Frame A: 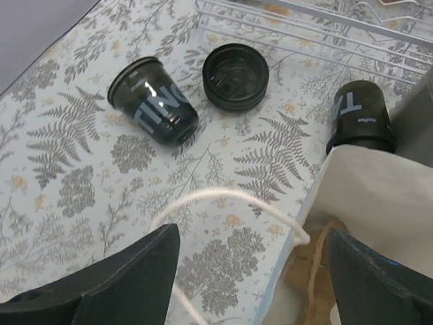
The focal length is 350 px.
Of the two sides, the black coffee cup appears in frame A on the left.
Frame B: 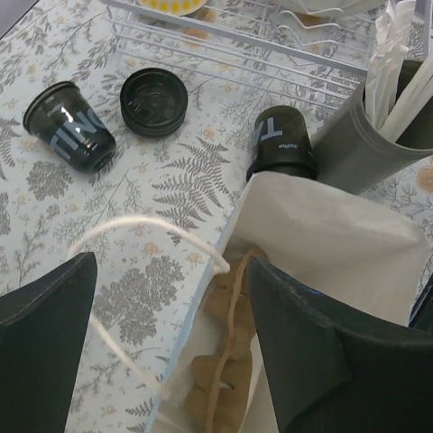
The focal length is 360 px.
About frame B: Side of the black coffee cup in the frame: left.
